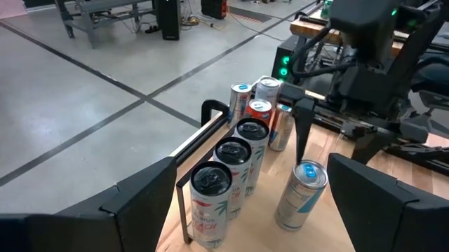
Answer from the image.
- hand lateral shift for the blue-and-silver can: right by 10 centimetres
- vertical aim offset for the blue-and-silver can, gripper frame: down by 16 centimetres
